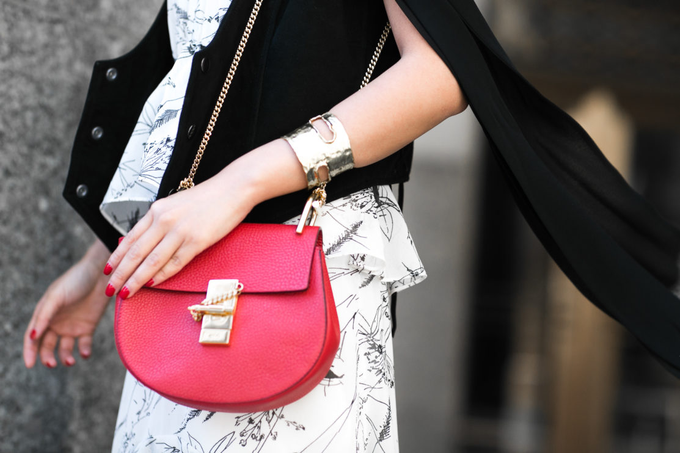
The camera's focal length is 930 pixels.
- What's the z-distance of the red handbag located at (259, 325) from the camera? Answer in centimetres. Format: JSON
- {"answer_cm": 90.3}
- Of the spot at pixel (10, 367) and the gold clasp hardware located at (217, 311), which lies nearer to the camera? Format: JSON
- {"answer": "gold clasp hardware located at (217, 311)"}
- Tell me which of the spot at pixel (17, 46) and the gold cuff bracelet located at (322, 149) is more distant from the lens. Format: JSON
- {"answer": "spot at pixel (17, 46)"}
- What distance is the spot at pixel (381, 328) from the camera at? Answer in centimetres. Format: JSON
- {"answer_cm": 103.4}
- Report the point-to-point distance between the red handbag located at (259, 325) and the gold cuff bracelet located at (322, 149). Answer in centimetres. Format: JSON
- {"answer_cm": 18.6}
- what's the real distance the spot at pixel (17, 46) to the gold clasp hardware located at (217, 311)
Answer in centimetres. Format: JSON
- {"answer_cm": 63.0}
